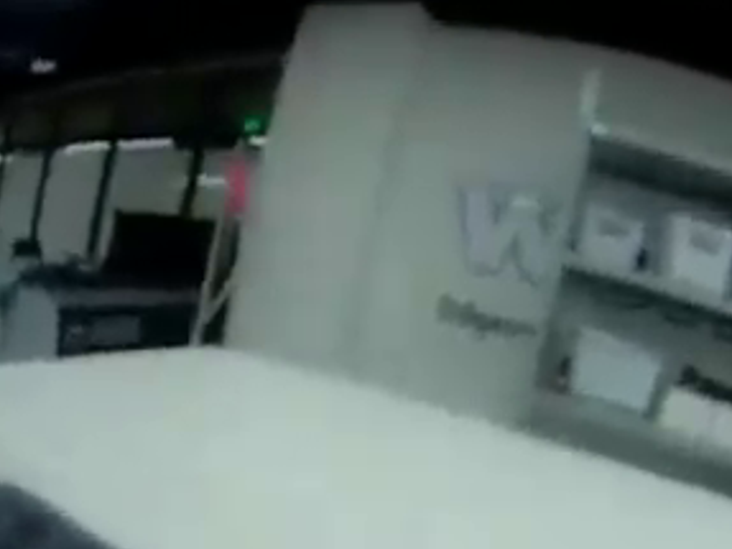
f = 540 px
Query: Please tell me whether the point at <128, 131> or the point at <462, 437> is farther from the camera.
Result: the point at <128, 131>
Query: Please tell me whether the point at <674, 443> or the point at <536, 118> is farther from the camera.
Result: the point at <536, 118>
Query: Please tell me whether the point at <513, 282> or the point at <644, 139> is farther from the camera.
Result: the point at <513, 282>
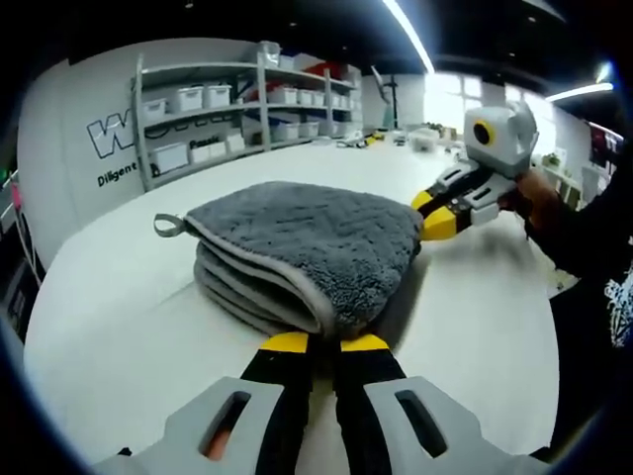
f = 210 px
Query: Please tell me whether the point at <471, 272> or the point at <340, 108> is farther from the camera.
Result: the point at <340, 108>
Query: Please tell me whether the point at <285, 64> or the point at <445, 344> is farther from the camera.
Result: the point at <285, 64>
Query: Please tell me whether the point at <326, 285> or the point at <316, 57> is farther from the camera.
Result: the point at <316, 57>
